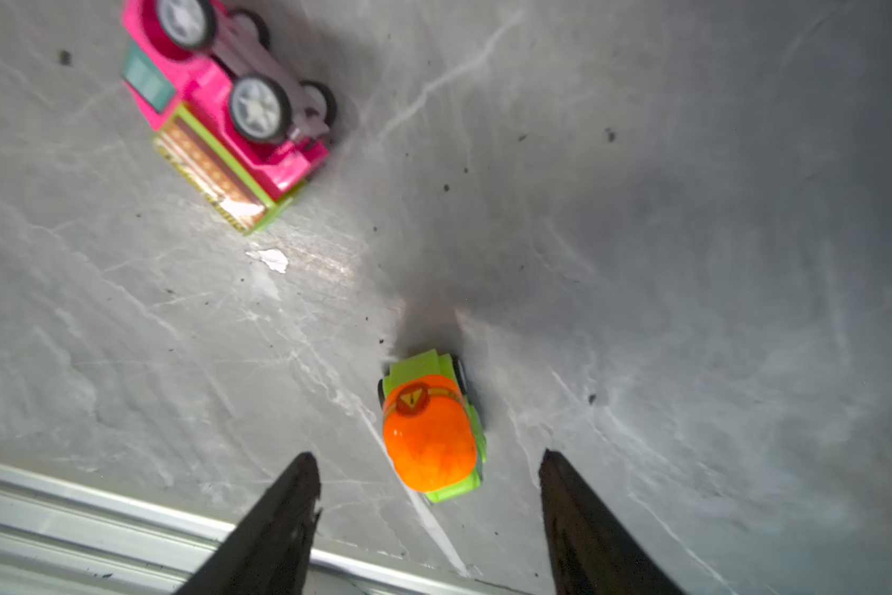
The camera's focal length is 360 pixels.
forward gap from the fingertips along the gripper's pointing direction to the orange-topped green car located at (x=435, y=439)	0.8 centimeters
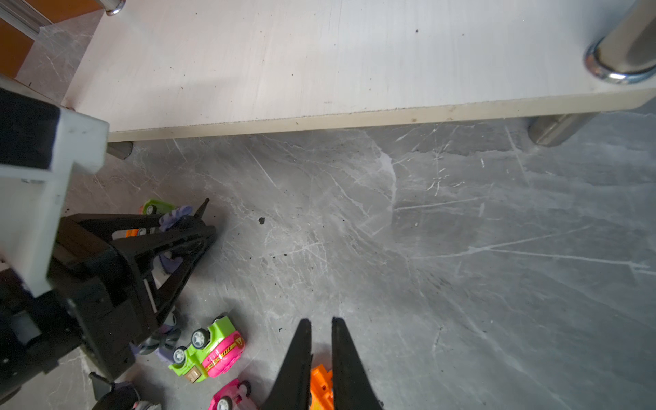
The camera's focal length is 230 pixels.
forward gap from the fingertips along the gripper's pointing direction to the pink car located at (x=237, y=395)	3.3 centimeters
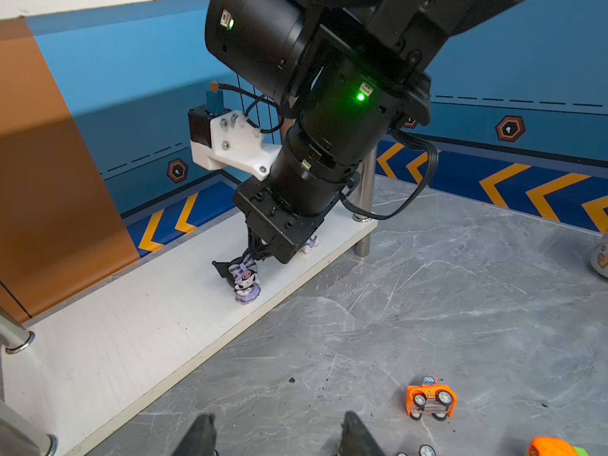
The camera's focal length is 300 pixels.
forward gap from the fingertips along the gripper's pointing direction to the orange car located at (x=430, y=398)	13.8 centimeters
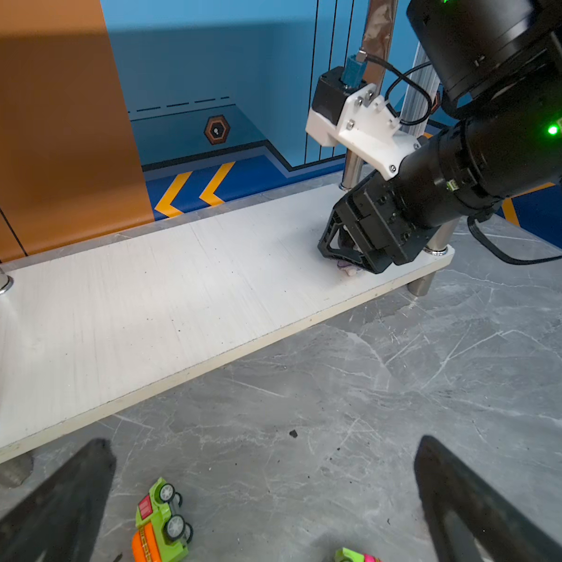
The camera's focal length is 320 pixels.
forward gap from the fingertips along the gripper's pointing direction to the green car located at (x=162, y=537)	5.7 centimeters
